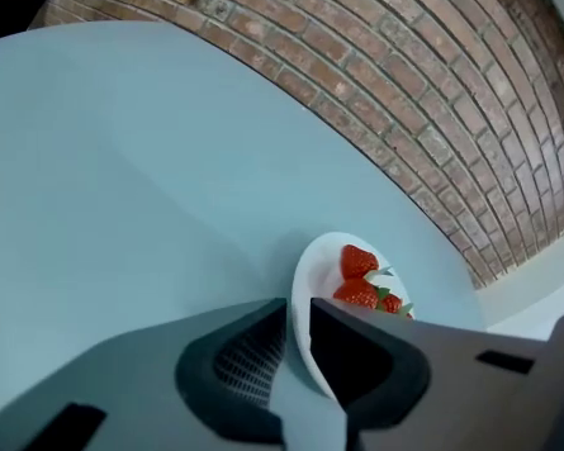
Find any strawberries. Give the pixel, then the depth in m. column 358, row 265, 0.15 metres
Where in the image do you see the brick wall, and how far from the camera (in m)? column 402, row 51, 0.26 metres
